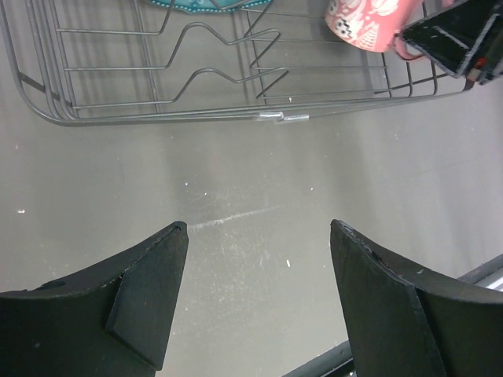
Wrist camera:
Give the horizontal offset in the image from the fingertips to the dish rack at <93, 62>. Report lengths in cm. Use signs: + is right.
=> -14.0
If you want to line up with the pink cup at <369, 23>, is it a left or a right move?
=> right
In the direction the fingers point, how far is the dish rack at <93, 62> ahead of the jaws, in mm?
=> 165
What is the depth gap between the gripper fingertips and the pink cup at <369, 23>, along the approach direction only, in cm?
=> 24.6
